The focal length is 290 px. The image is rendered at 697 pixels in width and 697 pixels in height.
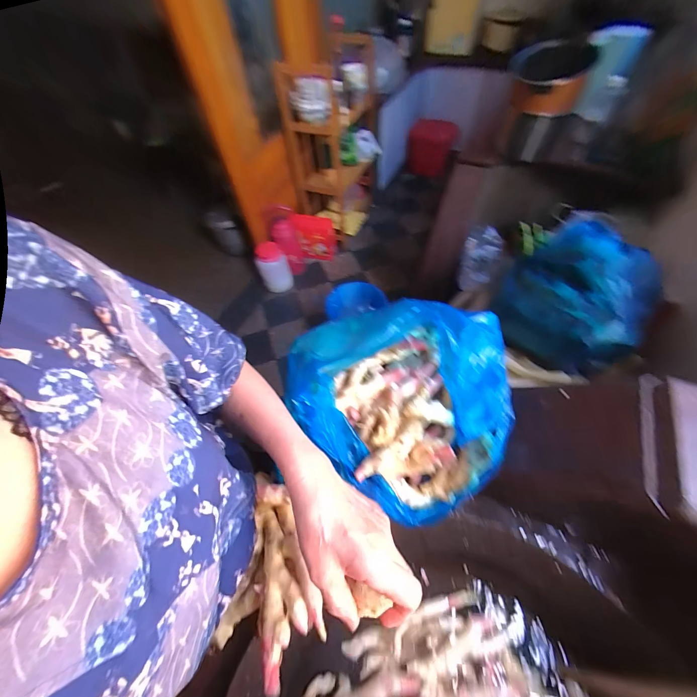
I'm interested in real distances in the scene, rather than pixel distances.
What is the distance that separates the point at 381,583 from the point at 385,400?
0.818 ft

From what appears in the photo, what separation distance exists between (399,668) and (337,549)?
36.9 centimetres

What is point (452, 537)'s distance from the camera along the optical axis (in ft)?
1.540

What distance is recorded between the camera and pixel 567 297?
66.9 cm

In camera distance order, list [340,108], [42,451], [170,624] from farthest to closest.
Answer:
1. [340,108]
2. [170,624]
3. [42,451]

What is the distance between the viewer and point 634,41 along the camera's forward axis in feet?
3.599

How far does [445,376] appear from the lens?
1.183 ft

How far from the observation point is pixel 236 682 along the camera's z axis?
0.375m

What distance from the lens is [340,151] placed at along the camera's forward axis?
6.757 feet

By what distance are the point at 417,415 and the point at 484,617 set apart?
32.6 centimetres

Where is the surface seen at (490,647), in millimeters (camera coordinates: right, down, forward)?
(207, 437, 428)

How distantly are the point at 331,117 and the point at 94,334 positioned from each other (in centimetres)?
207.5

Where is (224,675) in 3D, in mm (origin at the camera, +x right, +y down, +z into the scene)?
(-160, 419, 376)

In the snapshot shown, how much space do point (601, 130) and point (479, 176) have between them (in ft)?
1.354

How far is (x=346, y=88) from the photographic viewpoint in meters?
1.996

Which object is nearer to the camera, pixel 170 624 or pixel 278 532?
pixel 170 624

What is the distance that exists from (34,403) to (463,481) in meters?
0.454

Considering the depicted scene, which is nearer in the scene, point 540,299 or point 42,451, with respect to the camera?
point 42,451

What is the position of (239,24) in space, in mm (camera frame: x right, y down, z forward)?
(-513, -1517, 1373)

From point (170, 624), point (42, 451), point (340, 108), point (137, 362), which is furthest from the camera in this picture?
point (340, 108)

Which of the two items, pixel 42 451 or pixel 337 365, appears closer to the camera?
pixel 42 451

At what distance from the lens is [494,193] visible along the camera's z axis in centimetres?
135.0

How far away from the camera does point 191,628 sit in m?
0.218
